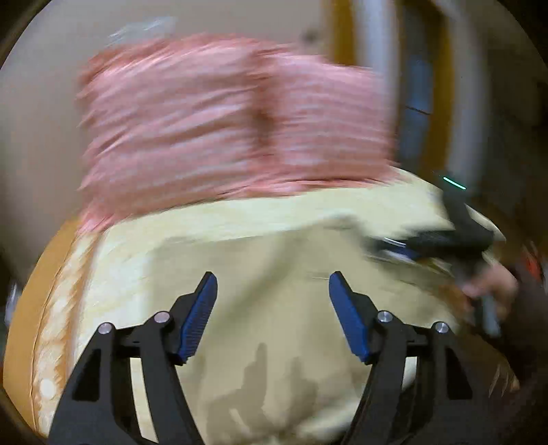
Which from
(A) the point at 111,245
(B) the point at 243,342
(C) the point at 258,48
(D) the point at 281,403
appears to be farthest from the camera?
(C) the point at 258,48

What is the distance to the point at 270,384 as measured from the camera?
14.4 cm

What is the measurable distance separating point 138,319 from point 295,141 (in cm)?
49.3

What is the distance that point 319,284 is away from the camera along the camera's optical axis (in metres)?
0.24

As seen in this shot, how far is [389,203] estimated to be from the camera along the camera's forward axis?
1.472 feet

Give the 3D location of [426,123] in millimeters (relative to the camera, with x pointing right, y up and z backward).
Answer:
(1289, 848, -1270)

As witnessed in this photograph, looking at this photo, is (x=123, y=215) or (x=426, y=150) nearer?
(x=123, y=215)

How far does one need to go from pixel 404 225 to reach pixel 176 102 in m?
0.54

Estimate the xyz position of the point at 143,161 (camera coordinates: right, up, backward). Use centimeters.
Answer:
(-27.1, 13.3, -36.5)

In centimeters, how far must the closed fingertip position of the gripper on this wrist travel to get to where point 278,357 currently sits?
9.8

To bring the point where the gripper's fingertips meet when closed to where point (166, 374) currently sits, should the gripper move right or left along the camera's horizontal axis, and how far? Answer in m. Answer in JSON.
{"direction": "left", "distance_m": 0.032}

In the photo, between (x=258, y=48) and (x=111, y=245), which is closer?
(x=111, y=245)

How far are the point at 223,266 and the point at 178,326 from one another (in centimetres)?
20.4

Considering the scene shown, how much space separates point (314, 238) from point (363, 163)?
1.094ft

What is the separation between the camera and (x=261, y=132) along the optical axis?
554mm

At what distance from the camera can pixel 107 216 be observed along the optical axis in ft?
1.24

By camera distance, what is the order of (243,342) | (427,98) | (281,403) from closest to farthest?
1. (281,403)
2. (243,342)
3. (427,98)

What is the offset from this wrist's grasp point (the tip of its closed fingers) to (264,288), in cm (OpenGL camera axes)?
(-0.9, -4.1, -11.0)

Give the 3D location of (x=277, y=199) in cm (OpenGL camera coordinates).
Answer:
(0.9, 5.3, -44.9)

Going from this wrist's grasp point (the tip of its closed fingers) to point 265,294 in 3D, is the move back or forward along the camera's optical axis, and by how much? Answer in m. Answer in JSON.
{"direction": "forward", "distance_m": 0.103}

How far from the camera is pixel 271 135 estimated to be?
21.47 inches

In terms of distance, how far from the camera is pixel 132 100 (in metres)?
0.32

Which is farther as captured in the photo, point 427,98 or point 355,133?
point 427,98

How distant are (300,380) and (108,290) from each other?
0.27 metres

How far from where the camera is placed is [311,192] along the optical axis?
485 mm

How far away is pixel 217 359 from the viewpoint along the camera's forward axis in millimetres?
164

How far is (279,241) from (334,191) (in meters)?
0.25
